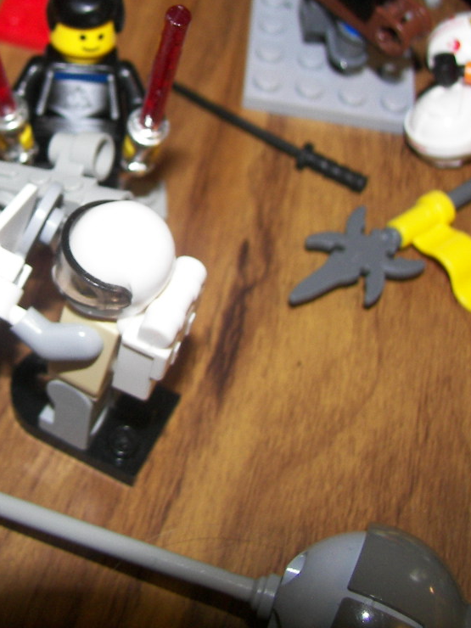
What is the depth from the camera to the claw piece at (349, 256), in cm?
19.2
